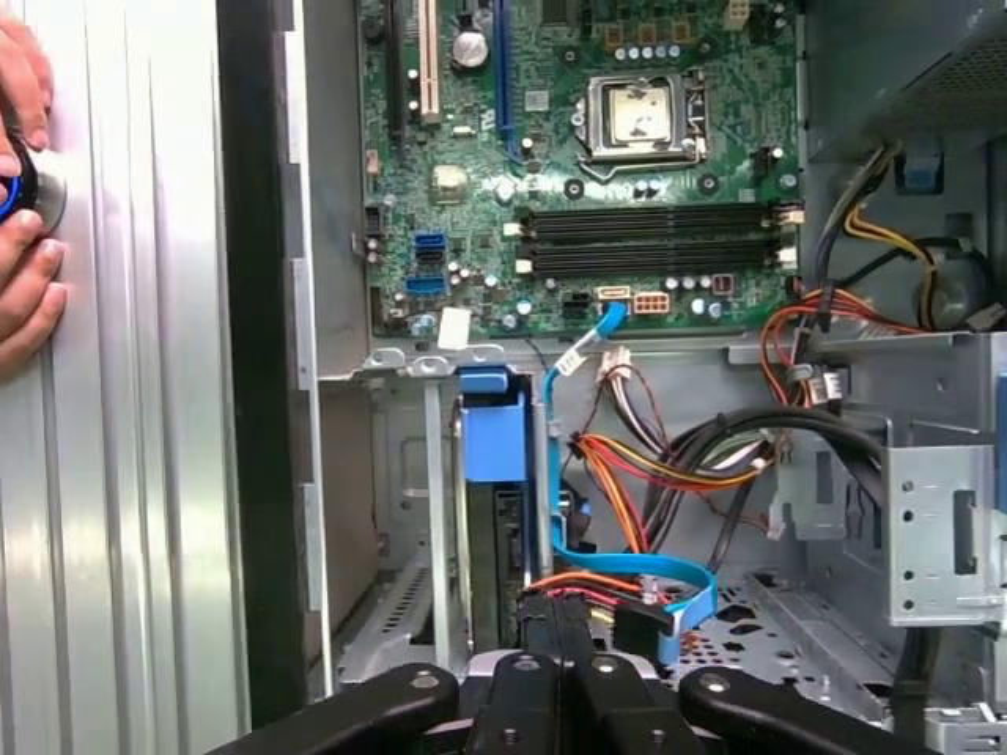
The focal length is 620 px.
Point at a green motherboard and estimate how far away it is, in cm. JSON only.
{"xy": [575, 156], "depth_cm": 35.6}
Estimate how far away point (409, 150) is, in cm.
36.1
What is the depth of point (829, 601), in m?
0.330
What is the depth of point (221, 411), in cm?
38.9
